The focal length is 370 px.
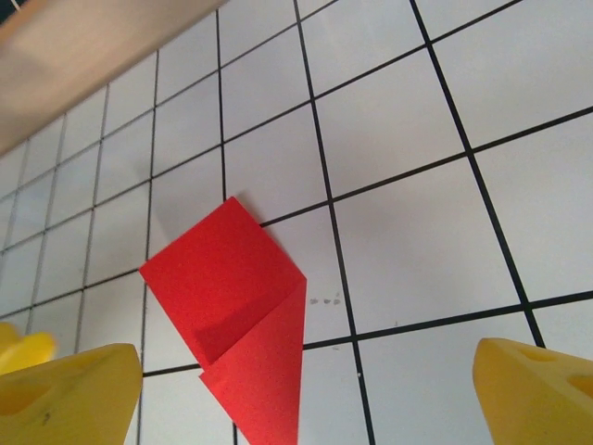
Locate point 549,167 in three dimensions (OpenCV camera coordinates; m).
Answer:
(0.147, -0.034, 0.210)

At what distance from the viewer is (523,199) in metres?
0.212

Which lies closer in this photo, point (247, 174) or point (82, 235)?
point (247, 174)

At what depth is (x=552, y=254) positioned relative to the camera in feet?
0.645

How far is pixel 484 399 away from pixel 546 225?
153 millimetres

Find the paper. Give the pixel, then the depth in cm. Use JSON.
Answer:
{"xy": [233, 288], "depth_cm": 27.8}

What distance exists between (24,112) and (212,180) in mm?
454

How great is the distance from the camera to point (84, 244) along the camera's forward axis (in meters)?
0.424

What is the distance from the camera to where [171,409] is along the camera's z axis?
0.290 metres

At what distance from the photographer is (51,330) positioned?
15.94 inches

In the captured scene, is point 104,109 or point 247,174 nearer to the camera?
point 247,174

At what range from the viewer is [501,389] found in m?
0.081

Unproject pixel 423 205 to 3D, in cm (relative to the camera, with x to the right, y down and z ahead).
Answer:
(8.4, -1.4, 24.0)

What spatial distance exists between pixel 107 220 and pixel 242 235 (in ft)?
0.693

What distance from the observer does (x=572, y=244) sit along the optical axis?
19.4cm

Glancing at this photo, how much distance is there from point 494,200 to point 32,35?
1.919 ft

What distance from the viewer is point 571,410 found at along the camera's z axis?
0.061m

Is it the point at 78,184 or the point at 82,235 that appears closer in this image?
the point at 82,235
